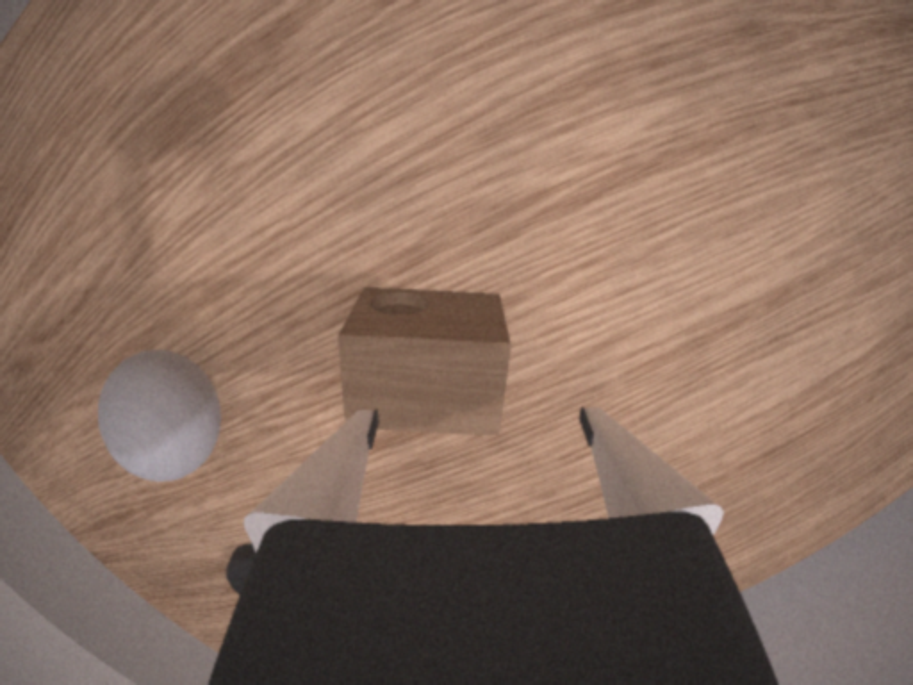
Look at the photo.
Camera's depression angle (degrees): 63
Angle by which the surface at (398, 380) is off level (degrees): 0
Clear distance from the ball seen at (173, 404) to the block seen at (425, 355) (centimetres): 8.0
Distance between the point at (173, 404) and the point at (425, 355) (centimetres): 12.7
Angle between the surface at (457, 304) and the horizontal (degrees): 90
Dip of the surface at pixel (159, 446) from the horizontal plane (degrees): 35
